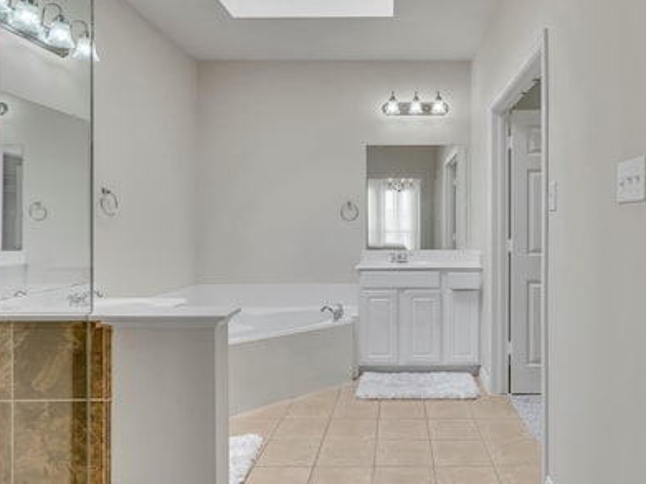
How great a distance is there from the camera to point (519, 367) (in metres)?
3.61

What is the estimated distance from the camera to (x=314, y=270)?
490cm

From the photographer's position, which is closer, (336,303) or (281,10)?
(281,10)

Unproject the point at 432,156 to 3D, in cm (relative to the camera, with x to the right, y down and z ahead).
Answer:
(95, -75, 473)

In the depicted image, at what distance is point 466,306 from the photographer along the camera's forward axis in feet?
13.5

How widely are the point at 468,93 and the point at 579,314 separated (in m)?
3.22

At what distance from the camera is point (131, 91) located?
3.79 meters

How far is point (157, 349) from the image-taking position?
1770 mm

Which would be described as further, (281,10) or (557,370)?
(281,10)

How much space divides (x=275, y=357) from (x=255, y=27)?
90.9 inches

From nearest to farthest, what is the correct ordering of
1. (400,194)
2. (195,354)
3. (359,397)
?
(195,354), (359,397), (400,194)

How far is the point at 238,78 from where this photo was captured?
195 inches

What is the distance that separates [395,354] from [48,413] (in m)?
2.81

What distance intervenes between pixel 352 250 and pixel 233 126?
149 cm

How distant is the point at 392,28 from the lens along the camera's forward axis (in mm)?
3945

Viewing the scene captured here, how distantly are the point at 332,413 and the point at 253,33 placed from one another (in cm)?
275

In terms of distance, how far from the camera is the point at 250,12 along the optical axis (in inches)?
152

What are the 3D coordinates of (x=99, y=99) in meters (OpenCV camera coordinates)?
(-1.26, -0.82, 3.40)

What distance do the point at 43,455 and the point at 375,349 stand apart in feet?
9.00

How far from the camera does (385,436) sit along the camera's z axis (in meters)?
3.03

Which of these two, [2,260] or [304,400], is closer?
[2,260]

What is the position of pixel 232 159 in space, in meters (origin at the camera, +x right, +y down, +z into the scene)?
(-0.77, -0.72, 4.97)

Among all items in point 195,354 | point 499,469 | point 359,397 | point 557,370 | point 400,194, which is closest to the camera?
point 195,354
